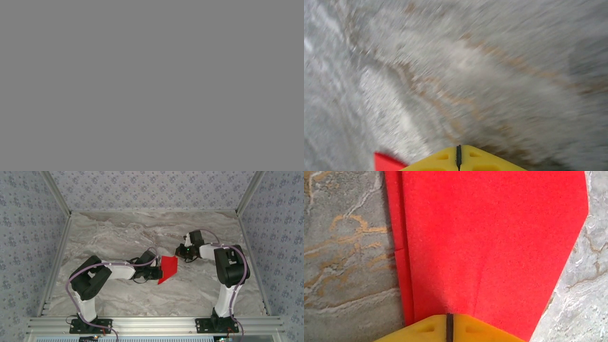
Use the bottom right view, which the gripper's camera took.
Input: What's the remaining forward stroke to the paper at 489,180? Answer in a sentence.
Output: To be level with the paper at 489,180, the gripper must still advance 2.6 centimeters.
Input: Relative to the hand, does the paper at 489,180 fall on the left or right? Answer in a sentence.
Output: The side of the gripper that the paper at 489,180 is on is the right.
